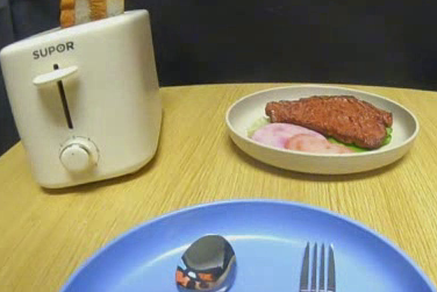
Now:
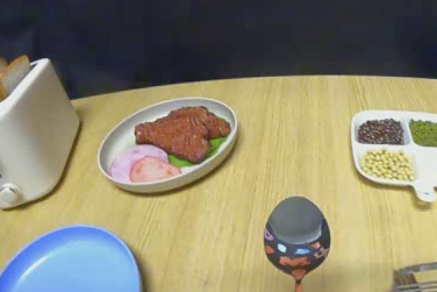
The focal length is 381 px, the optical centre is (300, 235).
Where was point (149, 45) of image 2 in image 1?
[235, 41]
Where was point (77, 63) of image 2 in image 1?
hidden
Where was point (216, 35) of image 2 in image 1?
[319, 38]
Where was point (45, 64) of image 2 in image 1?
[147, 10]
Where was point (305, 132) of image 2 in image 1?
out of view
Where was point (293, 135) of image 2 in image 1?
out of view
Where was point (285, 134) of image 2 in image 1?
out of view
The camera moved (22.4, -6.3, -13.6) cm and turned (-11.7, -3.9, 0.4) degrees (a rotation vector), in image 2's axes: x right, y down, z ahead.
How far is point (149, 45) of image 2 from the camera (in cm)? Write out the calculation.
Match in image 1: (235, 41)
Lens distortion: too large to triangulate
Estimated depth ≈ 63.4 cm
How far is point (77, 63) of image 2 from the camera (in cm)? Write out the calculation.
Match in image 1: hidden, so can't triangulate
Estimated depth ≈ 66.1 cm
